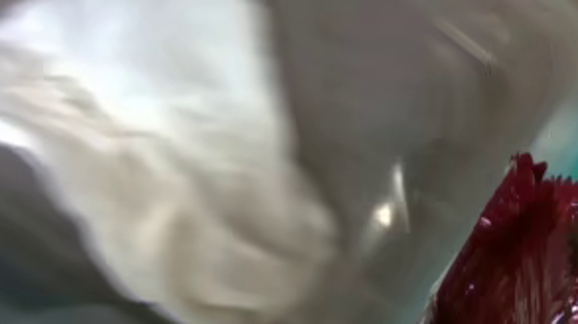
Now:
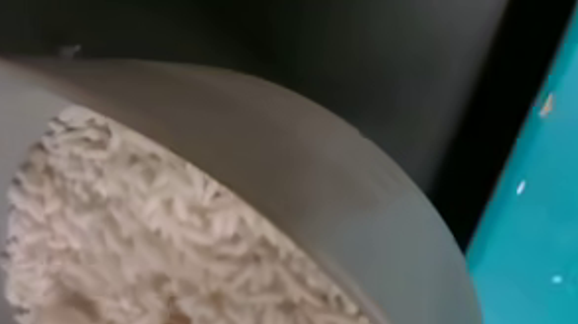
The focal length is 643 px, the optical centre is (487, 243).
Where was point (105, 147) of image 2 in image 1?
out of view
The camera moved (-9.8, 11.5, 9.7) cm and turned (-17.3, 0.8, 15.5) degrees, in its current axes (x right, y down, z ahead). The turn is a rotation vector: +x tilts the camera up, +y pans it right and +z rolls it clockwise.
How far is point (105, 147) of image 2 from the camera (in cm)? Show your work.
Same point in image 1: out of view, so can't triangulate
Depth by eye ~ 11.5 cm
